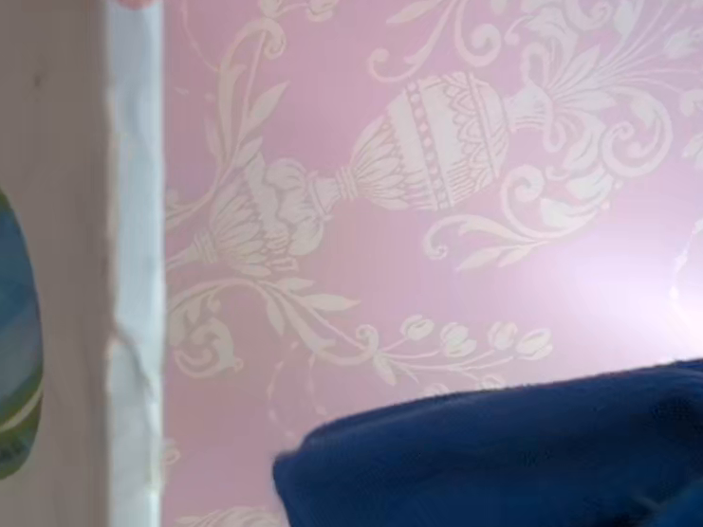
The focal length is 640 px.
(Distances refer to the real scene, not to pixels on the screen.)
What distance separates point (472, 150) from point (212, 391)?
235 millimetres

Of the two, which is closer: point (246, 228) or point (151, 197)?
point (151, 197)

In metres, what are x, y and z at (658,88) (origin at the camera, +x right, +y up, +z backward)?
(0.178, 0.097, -0.503)

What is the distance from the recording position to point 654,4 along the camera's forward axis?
0.492 metres

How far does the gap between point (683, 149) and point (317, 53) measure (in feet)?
0.794

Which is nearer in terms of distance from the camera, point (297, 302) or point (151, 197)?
point (151, 197)

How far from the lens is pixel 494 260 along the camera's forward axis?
504mm

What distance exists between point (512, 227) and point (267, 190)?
0.552 ft

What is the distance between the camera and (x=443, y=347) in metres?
0.510

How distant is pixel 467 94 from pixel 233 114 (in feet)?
0.491

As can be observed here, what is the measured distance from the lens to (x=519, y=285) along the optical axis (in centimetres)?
51.2

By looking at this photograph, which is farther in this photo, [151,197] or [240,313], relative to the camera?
[240,313]

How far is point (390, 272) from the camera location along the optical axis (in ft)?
1.607

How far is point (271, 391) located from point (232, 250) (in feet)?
0.350

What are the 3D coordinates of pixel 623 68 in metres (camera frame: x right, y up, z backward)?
(0.156, 0.109, -0.496)

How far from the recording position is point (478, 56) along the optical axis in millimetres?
474

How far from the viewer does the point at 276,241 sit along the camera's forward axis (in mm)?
467

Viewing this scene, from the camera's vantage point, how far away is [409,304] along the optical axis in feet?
1.632

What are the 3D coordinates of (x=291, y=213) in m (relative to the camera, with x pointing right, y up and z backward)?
(-0.044, 0.032, -0.467)

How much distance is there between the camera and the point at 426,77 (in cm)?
47.0
